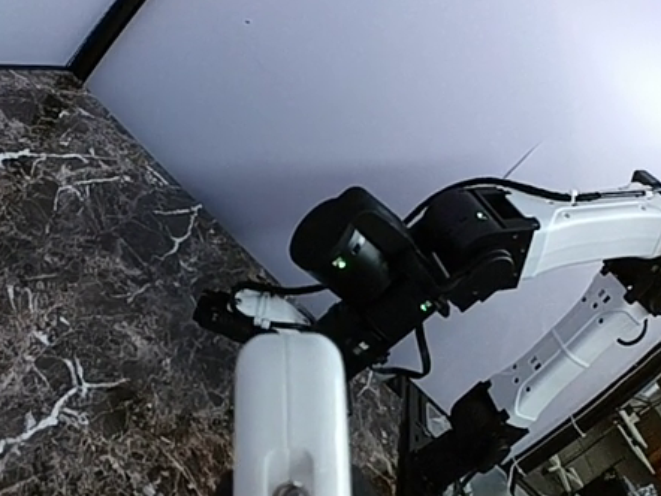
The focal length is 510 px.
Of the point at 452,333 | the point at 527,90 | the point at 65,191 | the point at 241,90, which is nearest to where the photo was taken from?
the point at 65,191

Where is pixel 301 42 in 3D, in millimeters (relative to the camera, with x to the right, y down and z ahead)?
(-39, -295, 697)

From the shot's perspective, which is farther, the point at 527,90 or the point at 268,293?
the point at 527,90

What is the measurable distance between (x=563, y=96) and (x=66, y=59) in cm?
76.0

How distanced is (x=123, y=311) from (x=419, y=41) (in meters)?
0.53

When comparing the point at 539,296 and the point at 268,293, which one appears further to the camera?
the point at 539,296

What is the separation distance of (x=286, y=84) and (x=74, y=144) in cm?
31.6

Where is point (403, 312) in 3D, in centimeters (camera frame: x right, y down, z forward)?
(5.5, 4.9, 38.5)

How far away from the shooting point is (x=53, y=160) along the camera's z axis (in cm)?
49.4

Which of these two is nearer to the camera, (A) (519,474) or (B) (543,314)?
(B) (543,314)

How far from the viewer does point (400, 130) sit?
71.1 centimetres

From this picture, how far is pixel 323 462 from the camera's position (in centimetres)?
6.7

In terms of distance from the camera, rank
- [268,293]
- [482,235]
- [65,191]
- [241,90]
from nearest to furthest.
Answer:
[482,235]
[268,293]
[65,191]
[241,90]

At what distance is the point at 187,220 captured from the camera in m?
0.64

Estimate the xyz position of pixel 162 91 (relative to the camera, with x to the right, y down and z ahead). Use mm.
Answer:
(-261, -244, 746)

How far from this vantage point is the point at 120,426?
0.34 metres

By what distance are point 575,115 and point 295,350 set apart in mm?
722

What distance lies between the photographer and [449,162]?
0.71 meters

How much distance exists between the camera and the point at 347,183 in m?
0.74

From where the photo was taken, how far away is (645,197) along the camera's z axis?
1.369ft

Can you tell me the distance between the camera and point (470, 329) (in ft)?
2.56

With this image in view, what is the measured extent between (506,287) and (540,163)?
39.1 centimetres

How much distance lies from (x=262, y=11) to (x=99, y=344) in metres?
0.54
